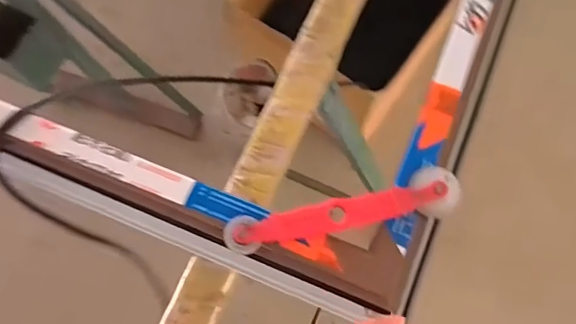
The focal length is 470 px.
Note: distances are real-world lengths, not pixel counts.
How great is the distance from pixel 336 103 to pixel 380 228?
0.842 feet

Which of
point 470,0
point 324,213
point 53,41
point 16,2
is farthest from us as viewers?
point 53,41

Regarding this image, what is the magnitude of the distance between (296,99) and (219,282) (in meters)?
0.210

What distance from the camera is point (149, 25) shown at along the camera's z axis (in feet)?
5.055

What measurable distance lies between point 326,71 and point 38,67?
762 millimetres

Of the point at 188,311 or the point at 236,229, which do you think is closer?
the point at 236,229

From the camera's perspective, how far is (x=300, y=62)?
1.761 ft

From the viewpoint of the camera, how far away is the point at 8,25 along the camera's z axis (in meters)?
0.934

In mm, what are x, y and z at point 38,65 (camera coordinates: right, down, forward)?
(-529, -205, 1021)

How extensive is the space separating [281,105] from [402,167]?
164 millimetres

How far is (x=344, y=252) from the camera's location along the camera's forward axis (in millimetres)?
411

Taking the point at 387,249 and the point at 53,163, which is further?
the point at 53,163

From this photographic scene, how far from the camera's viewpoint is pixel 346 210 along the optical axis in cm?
40.4

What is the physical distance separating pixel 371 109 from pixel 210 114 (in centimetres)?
56.1

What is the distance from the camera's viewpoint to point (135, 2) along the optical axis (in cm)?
148.6

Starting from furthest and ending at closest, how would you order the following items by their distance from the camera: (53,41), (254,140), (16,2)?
(53,41)
(16,2)
(254,140)

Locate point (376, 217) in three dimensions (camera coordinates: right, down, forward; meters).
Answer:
(0.075, 0.047, 0.401)

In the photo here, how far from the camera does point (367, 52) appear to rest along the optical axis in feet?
4.253

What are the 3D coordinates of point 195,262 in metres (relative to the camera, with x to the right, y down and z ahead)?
(-0.095, 0.104, 0.495)

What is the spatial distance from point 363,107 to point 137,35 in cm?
87.4

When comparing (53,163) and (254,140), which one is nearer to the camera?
(53,163)

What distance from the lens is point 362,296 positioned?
0.404 meters

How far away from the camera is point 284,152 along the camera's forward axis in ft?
1.690
